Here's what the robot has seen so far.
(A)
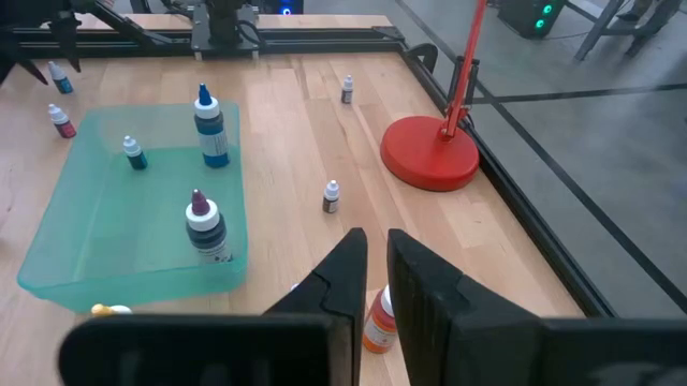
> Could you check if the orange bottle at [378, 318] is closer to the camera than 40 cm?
Yes
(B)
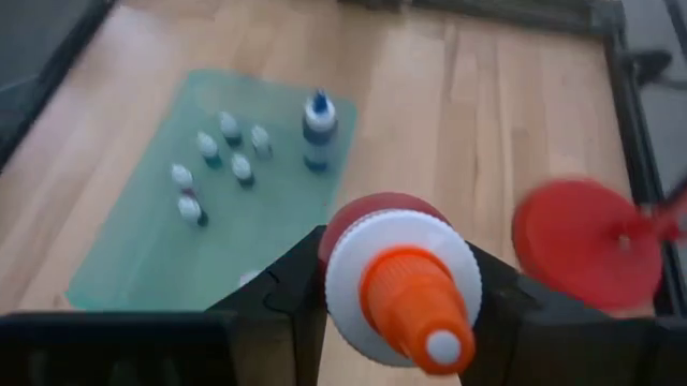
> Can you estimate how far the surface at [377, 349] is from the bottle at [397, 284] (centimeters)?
~1.9 cm
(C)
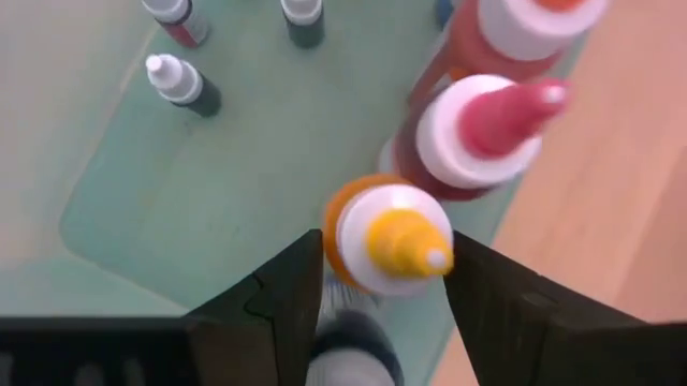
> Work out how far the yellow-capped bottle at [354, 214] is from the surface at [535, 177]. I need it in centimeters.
~14.1 cm
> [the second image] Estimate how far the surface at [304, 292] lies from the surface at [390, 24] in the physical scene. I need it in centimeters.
~52.5 cm
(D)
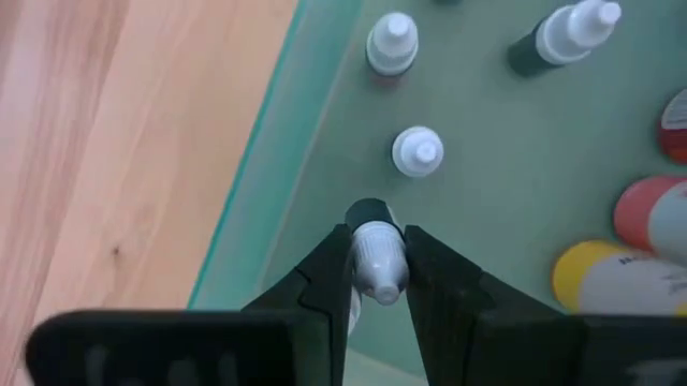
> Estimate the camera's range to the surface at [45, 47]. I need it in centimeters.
~15.9 cm
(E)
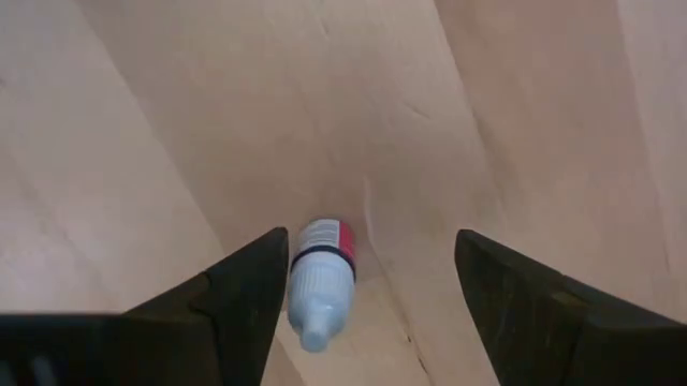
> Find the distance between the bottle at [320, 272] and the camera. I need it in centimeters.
~8.5 cm
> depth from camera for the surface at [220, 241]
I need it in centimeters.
~11.8 cm
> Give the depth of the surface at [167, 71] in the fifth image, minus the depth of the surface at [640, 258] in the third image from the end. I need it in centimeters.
-7.5 cm
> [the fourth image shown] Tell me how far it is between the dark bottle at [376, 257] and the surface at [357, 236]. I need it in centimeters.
~1.2 cm
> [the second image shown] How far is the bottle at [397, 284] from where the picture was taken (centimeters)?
~5.7 cm
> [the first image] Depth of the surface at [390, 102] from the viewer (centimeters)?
~63.5 cm
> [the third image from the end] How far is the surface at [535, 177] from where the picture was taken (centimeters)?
~18.1 cm
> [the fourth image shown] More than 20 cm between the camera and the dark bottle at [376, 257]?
No
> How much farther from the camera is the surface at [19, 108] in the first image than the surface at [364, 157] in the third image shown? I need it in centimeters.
33.4 cm
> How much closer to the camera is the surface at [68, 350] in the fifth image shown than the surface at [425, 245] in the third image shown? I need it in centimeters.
2.8 cm
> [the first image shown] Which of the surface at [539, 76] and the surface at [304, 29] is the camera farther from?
The surface at [539, 76]
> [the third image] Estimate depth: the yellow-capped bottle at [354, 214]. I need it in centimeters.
~8.0 cm
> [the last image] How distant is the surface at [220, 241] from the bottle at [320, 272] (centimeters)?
~4.8 cm
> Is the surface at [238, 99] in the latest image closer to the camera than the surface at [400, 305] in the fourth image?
Yes
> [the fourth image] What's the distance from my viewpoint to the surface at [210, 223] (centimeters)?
~16.3 cm
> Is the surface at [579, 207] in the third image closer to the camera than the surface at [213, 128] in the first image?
Yes
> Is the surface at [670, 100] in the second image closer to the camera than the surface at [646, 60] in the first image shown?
Yes
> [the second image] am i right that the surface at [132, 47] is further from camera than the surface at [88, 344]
Yes
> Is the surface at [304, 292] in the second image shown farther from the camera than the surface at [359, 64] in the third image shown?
No
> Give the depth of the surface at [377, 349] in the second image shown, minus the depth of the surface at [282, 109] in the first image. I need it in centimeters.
-51.5 cm
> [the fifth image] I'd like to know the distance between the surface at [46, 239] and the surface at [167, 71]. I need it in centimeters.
~7.3 cm
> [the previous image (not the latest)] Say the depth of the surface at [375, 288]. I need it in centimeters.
~8.9 cm
